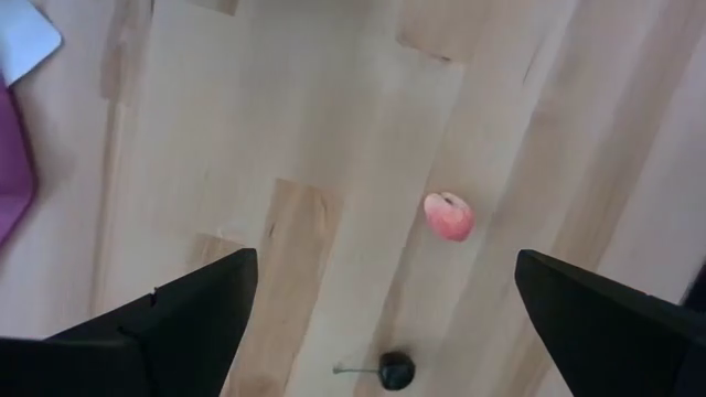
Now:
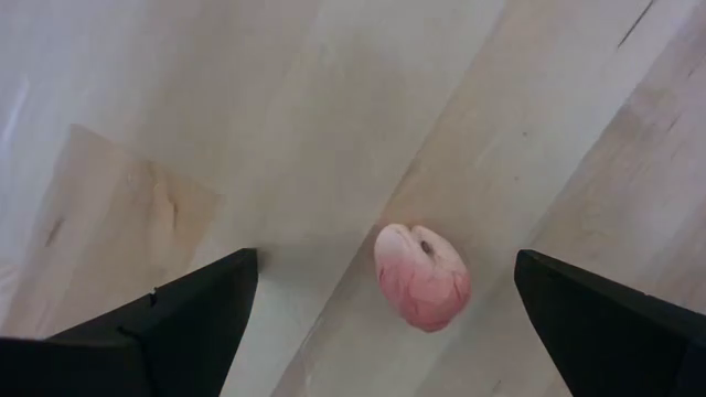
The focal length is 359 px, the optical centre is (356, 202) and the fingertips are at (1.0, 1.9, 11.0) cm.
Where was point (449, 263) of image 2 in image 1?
[460, 205]
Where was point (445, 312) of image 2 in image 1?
[463, 227]
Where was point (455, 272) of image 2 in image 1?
[464, 209]
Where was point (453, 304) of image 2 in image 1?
[466, 223]
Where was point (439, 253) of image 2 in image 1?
[454, 201]
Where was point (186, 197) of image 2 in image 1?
[330, 201]
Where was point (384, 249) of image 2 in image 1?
[429, 207]
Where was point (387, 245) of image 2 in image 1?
[430, 204]
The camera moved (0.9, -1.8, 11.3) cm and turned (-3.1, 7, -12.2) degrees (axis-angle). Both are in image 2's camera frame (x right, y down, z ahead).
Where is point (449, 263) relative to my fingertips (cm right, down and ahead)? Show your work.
Same point in image 1: (460, 205)
Lens distortion: small
Corrected for the turn = (460, 205) rotated by (3.1, -7, 12.2) degrees = (413, 203)
Disparity in y = 203 − 263 = -60 px
Pixels from centre = 203 − 202 = 1 px
Depth = (focal length × move down − pixels from centre × move ahead) / disparity = (359 × (-1.8) − 1 × 11.3) / (-60) = (-646.2 − 11.3) / (-60) = -657.5 / (-60) = 11.0 cm
Right of the camera = (x − centre x) × depth / focal length = (449 − 356) × 11.0 / 359 = 2.8 cm
Down from the camera = (y − centre y) × depth / focal length = (263 − 202) × 11.0 / 359 = 1.9 cm
From the fingertips = (right, down, depth) − fingertips = (2.8, 1.9, 11.0) − (1.0, 1.9, 11.0) = (1.8, 0.0, 0.0) cm
Is that point where the fingertips would close? yes
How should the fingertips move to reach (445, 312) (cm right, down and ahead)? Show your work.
Same point in image 1: (463, 227)
Lens distortion: small
Corrected for the turn = (463, 227) rotated by (3.1, -7, 12.2) degrees = (411, 224)
Disparity in y = 224 − 312 = -88 px
Pixels from centre = 224 − 202 = 22 px
Depth = (focal length × move down − pixels from centre × move ahead) / disparity = (359 × (-1.8) − 22 × 11.3) / (-88) = (-646.2 − 248.6) / (-88) = -894.8 / (-88) = 10.2 cm
Right of the camera = (x − centre x) × depth / focal length = (445 − 356) × 10.2 / 359 = 2.5 cm
Down from the camera = (y − centre y) × depth / focal length = (312 − 202) × 10.2 / 359 = 3.1 cm
From the fingertips = (right, down, depth) − fingertips = (2.5, 3.1, 10.2) − (1.0, 1.9, 11.0) = (1.5, 1.2, -0.8) cm
Is that point where the fingertips would close? yes
